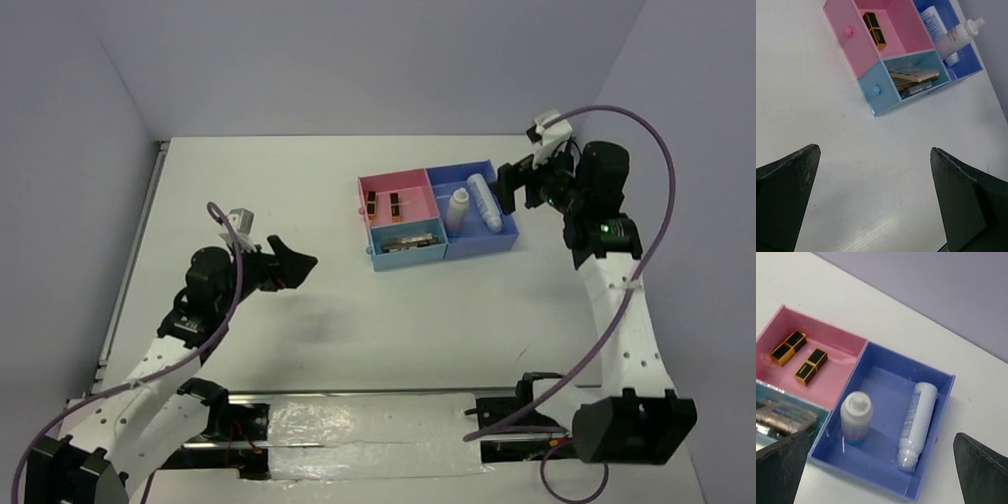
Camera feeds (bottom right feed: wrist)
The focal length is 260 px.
### How much more forward travel do the fingers need to be level with the squat bottle at (855, 417) in centimeters? Roughly is fine.
12 centimeters

### What's the distance from the claw tips to the long bottle at (914, 421) in centimeters? Roughly is fine.
29 centimeters

### distance left right from fingers to the squat bottle at (855, 417) in centimeters? Roughly is fine.
Left: 4 centimeters

